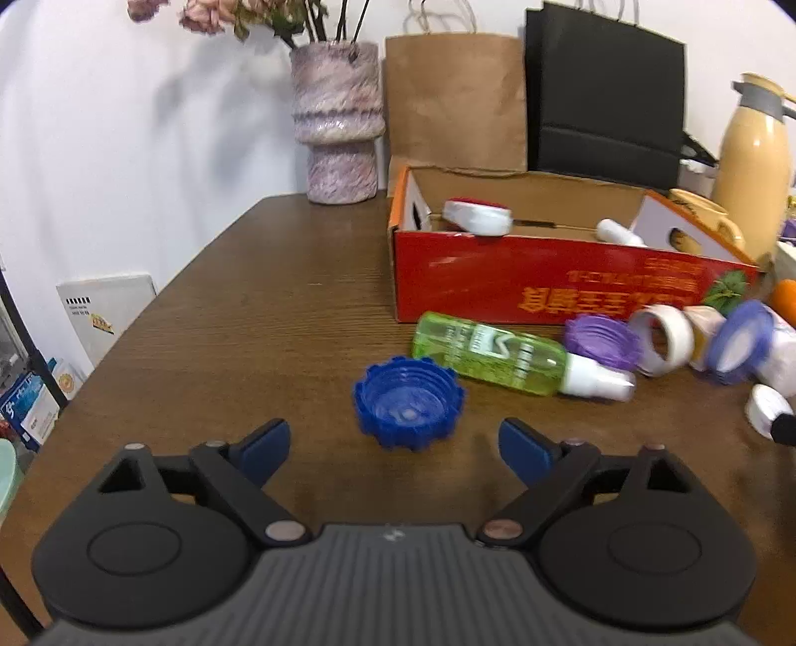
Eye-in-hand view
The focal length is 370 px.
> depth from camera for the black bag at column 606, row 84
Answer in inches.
approx. 14.9 in
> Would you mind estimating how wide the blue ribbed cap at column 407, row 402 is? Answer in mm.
approx. 53 mm
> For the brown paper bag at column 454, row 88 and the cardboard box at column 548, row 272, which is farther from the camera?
the brown paper bag
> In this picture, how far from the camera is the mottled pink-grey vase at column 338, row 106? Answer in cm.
approx. 42.0 cm
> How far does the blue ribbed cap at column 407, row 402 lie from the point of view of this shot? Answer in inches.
approx. 7.3 in
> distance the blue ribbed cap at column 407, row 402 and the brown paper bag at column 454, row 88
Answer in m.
approx. 0.475 m
